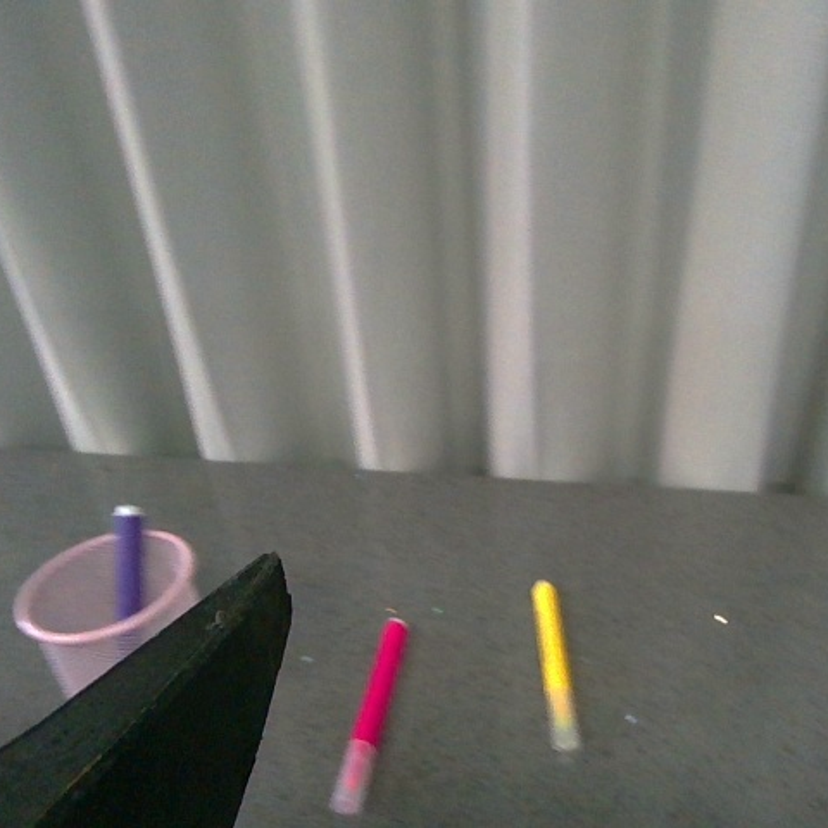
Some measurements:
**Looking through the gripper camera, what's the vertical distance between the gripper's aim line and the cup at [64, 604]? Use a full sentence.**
The up/down offset of the cup at [64, 604] from the tool axis, in the gripper's frame, is 21.0 cm down.

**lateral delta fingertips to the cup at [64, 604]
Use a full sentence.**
In the left-right direction, the cup at [64, 604] is displaced from the claw by 25.3 cm left.

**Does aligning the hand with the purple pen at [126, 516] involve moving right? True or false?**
false

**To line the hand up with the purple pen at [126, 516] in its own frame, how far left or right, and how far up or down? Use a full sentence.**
The alignment correction needed for the purple pen at [126, 516] in the gripper frame is 23.0 cm left and 18.1 cm down.

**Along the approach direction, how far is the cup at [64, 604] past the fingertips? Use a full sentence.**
Ignoring sideways offset, the cup at [64, 604] is ahead of the fingertips along the gripper's pointing direction by 20.3 cm.

